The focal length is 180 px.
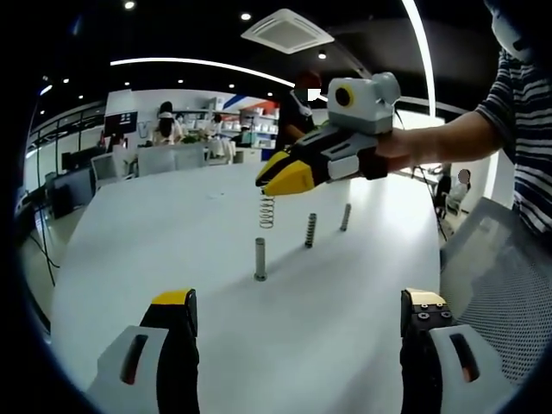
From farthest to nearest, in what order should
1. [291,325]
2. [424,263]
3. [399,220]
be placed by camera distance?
[399,220], [424,263], [291,325]

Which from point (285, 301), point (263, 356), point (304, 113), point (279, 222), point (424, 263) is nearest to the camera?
point (263, 356)

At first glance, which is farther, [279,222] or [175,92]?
[175,92]

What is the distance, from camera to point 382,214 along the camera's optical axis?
1.656 feet

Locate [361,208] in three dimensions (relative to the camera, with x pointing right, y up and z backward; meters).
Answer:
(0.215, 0.012, -0.541)

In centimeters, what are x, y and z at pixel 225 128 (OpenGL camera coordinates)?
(-182.0, 225.6, -435.5)

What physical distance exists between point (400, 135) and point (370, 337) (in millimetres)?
246

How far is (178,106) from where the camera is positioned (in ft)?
11.526

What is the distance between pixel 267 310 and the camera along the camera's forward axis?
17.8 cm

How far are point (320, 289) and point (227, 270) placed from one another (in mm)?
127

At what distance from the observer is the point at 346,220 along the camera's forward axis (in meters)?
0.368

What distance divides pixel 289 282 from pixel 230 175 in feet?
2.325

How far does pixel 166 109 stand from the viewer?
5.240 ft

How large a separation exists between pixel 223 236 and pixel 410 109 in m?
5.009

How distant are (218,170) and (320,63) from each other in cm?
375.1

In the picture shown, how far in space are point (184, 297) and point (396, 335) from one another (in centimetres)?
20.6

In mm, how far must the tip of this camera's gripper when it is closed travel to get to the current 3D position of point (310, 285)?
115

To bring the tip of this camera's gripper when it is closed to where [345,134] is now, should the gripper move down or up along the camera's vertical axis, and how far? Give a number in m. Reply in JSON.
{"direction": "up", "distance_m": 0.152}

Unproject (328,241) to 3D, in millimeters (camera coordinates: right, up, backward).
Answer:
(66, -55, -331)

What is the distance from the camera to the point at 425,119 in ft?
10.210

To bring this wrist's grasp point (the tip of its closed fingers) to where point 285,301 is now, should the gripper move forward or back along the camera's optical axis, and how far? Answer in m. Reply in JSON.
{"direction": "forward", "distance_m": 0.077}

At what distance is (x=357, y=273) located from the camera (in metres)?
0.249

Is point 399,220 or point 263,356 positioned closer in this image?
point 263,356

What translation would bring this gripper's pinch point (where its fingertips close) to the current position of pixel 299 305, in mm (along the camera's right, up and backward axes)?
(5, -48, -73)

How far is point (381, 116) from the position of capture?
164 mm

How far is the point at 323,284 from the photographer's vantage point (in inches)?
8.91

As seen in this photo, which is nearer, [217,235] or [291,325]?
[291,325]
